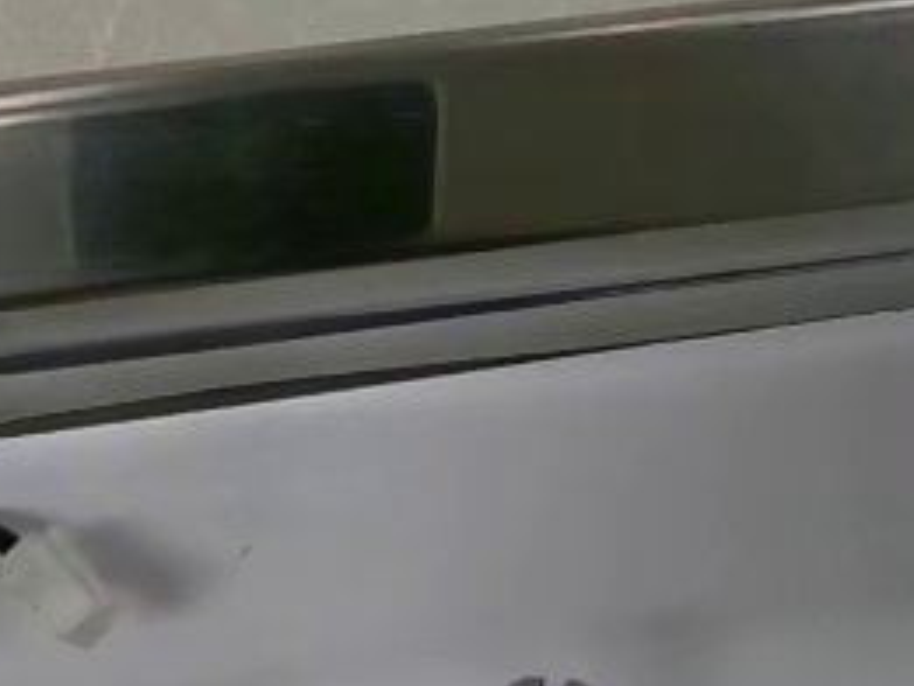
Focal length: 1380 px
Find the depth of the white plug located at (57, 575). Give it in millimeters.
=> 112
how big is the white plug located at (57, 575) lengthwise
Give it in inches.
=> 0.4
